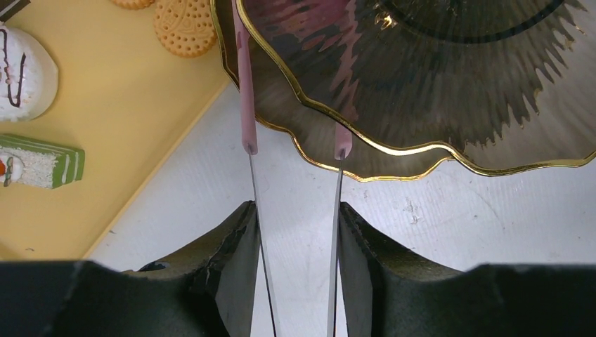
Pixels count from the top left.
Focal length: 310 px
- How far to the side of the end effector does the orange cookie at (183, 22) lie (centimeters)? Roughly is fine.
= 9 left
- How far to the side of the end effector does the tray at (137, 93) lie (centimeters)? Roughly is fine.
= 13 left
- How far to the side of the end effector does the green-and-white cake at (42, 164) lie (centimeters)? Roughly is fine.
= 19 left
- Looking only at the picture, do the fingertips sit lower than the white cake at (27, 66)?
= yes
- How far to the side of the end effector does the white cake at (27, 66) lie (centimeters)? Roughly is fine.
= 19 left
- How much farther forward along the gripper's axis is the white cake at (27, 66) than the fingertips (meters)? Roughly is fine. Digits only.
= 0.11
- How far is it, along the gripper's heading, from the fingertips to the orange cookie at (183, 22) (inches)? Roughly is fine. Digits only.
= 6
